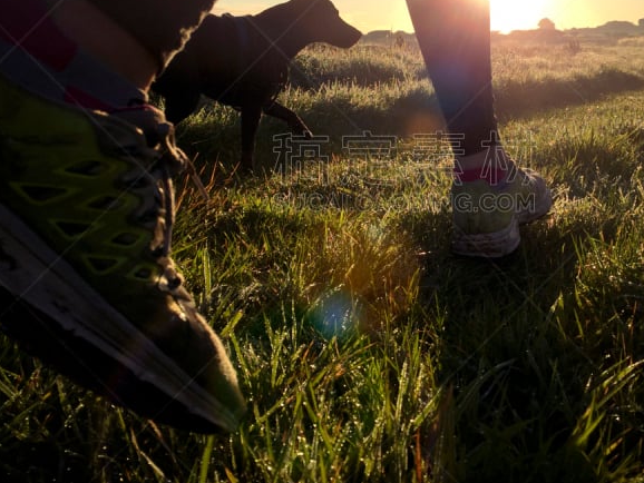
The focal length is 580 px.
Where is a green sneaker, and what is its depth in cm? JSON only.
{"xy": [496, 210], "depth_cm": 72.1}
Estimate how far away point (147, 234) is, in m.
0.403
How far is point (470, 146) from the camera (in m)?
0.722
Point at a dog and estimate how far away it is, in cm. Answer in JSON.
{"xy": [250, 63], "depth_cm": 163.9}
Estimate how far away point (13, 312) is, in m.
0.365
